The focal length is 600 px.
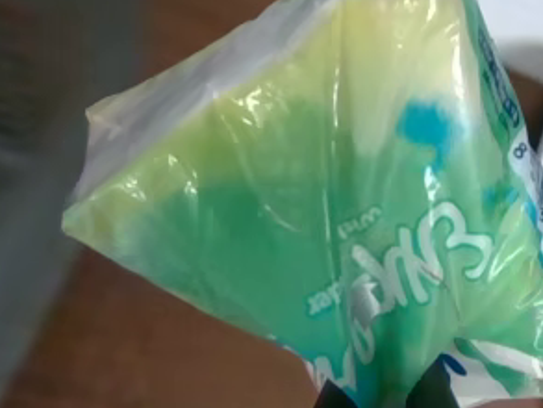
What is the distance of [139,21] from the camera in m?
0.54

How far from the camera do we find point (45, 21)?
0.53m

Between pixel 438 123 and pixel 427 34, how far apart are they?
0.48 inches

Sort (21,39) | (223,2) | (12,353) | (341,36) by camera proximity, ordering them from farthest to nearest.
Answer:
(223,2), (21,39), (12,353), (341,36)

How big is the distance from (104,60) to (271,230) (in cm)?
47.8

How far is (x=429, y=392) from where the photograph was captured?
7.8cm

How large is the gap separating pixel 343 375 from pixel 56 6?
0.52 metres

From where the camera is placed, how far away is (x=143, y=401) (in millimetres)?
468

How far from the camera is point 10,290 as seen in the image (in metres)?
0.44

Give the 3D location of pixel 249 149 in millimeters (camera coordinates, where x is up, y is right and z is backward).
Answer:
(7, -3, -83)

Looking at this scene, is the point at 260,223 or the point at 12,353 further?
the point at 12,353

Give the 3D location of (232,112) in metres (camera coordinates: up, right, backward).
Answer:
(0.012, -0.005, -0.084)

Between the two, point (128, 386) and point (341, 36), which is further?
point (128, 386)

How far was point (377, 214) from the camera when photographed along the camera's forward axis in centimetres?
8.1

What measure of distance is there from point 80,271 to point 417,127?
0.44 m

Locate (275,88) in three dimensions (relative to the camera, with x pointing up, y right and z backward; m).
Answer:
(0.016, 0.001, -0.083)

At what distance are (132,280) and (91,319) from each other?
38 mm

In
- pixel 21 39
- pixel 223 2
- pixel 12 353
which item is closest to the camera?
pixel 12 353

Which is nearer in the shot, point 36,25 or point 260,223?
point 260,223

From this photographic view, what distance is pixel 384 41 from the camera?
8.0cm

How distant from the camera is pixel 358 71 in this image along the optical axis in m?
0.08

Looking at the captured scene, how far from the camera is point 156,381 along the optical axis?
0.47 m
